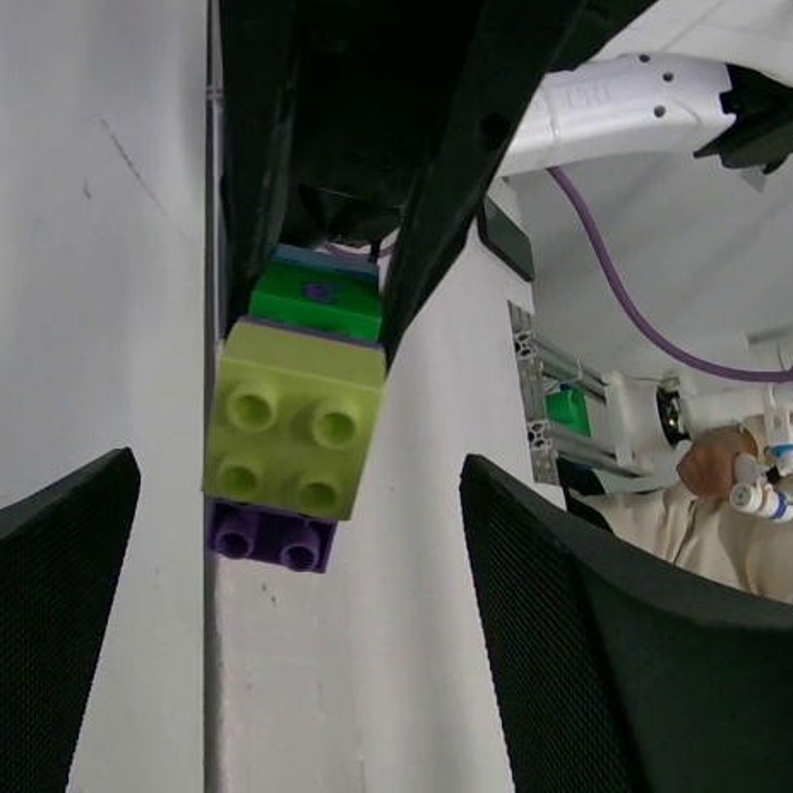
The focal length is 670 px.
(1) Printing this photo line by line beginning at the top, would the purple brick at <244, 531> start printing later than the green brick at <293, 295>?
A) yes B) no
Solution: A
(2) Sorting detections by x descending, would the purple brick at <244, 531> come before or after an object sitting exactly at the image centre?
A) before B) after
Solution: B
